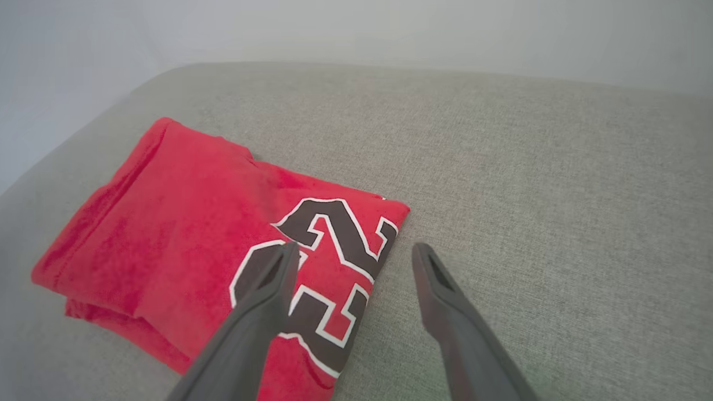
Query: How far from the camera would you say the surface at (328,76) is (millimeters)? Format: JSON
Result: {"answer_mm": 370}
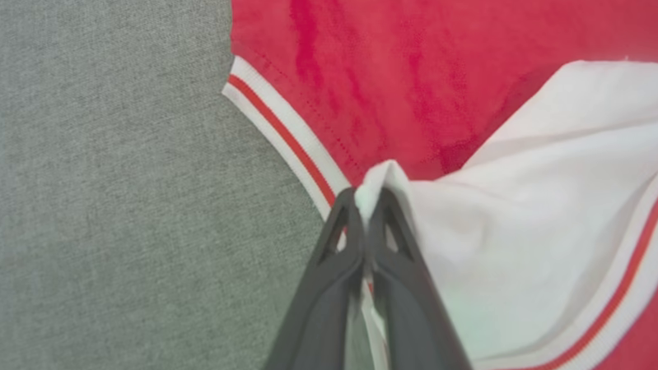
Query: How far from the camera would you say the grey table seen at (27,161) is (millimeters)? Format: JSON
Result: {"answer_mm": 186}
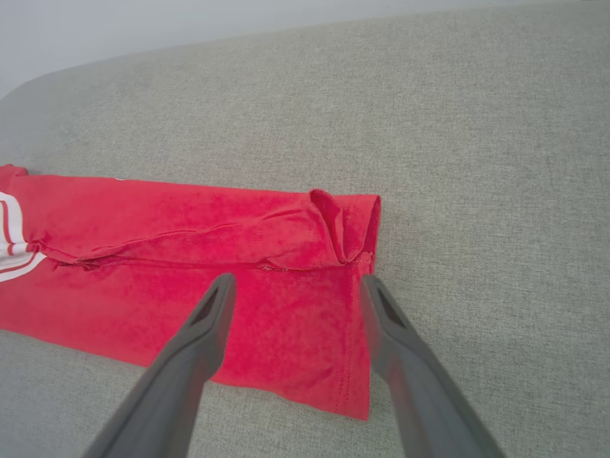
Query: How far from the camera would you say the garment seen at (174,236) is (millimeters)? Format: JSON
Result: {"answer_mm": 234}
